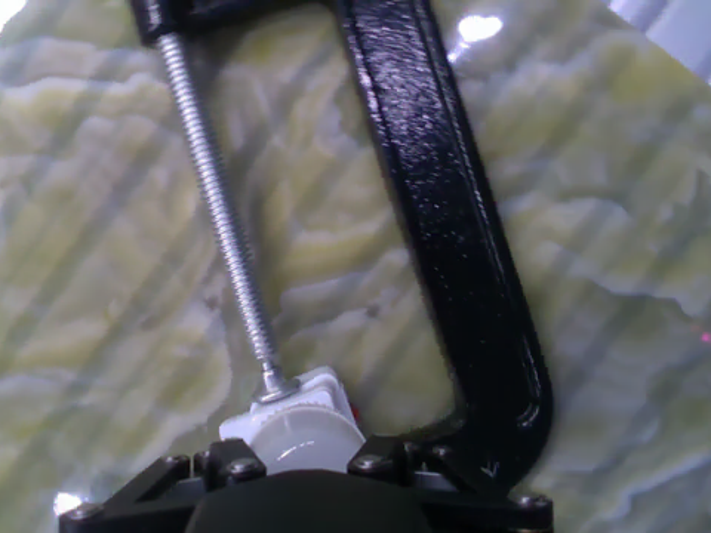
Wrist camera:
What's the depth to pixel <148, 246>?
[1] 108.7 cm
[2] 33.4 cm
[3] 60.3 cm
2
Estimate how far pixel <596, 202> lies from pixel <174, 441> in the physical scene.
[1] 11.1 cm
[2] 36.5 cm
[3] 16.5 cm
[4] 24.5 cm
4
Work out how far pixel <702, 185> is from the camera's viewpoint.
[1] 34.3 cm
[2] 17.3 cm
1
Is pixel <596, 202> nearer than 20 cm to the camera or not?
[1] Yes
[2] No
2
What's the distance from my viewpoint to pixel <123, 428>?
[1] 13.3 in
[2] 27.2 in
1
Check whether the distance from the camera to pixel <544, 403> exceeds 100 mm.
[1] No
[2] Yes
2
